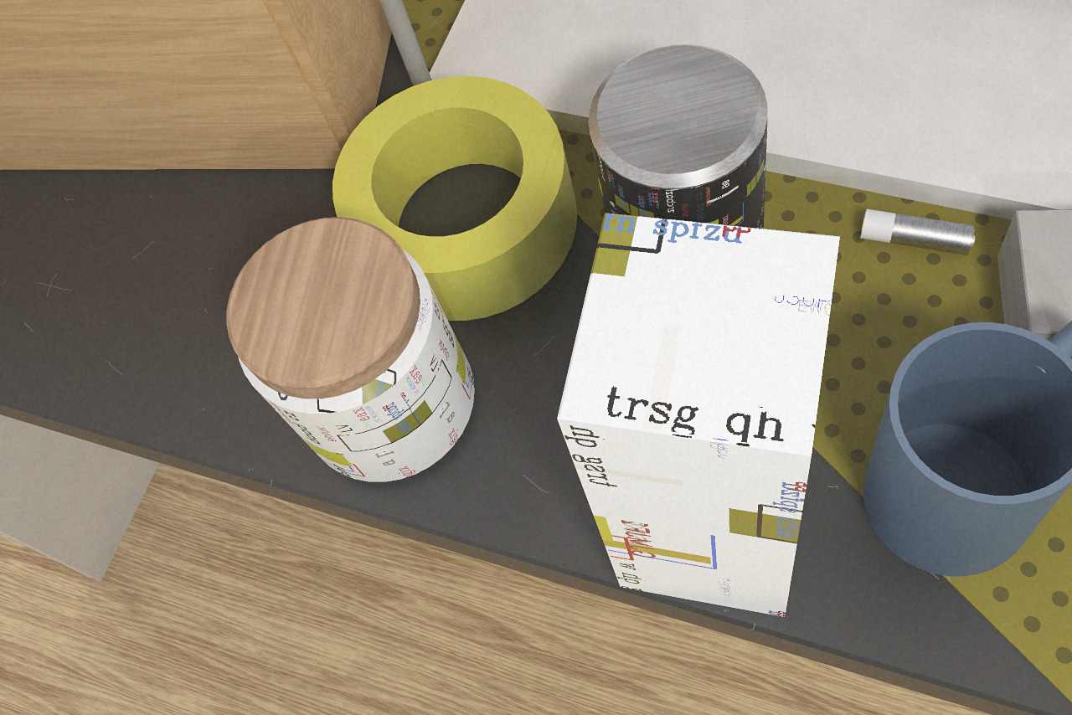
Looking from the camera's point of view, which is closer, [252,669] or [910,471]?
[910,471]

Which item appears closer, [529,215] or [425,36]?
[529,215]

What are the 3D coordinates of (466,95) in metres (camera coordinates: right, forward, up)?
(-0.035, 0.558, 0.132)

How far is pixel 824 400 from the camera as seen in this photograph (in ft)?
1.664

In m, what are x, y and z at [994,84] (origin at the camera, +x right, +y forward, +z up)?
(0.227, 0.548, 0.135)

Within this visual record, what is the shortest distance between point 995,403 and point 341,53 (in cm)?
35.9

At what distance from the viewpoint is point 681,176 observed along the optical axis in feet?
1.452

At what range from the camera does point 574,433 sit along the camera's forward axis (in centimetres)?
32.4

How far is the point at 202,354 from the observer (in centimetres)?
57.5

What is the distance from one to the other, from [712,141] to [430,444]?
183 millimetres

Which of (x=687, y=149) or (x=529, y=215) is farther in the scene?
(x=529, y=215)

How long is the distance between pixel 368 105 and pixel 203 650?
933mm

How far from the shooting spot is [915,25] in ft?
1.876

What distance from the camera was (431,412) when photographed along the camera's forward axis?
1.595 ft

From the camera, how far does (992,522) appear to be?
0.398 meters

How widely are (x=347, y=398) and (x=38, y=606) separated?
1147 mm

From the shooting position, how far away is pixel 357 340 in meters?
0.437
